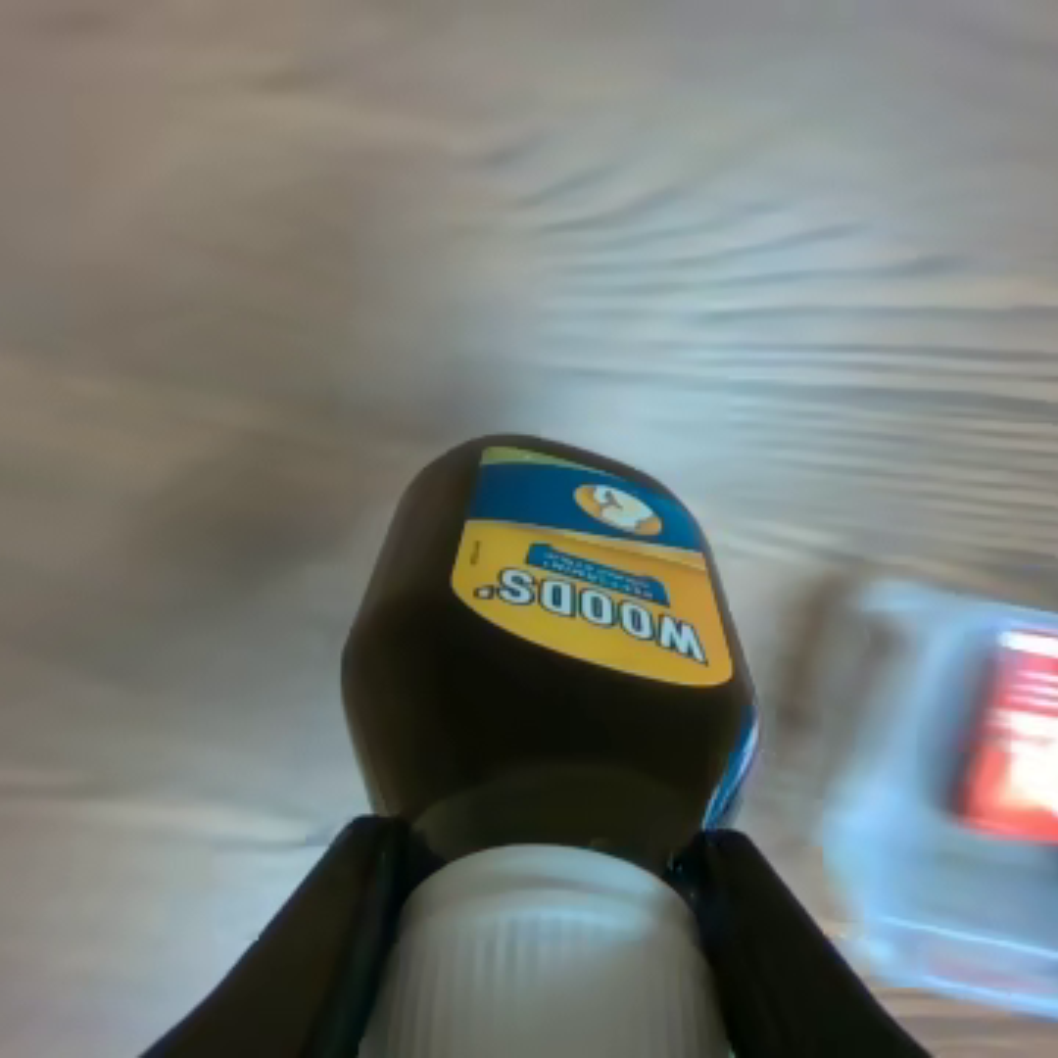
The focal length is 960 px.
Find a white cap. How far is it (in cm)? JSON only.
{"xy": [551, 968], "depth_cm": 7.1}
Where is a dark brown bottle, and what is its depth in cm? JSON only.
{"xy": [551, 700], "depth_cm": 9.9}
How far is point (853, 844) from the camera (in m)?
0.414
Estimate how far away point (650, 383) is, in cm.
37.5
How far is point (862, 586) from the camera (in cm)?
39.6
